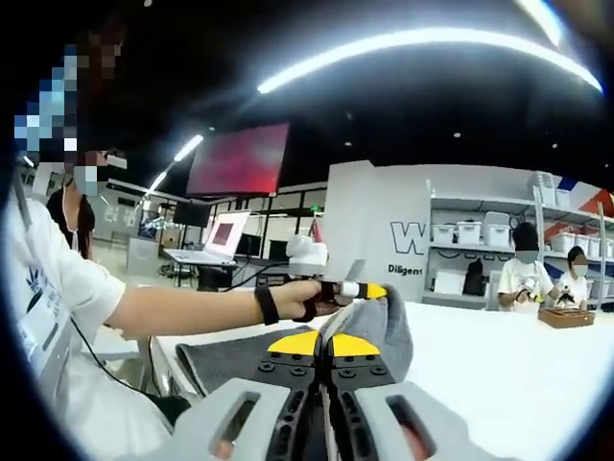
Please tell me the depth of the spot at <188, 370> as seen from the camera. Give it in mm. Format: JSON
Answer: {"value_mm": 209}
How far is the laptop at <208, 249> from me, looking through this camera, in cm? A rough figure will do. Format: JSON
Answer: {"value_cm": 95}
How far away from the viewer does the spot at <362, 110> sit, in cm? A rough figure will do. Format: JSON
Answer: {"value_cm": 212}
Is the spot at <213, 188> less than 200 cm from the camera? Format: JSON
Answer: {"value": true}
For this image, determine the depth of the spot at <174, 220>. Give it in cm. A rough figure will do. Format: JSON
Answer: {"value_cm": 237}
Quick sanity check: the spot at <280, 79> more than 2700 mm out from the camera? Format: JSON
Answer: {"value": false}
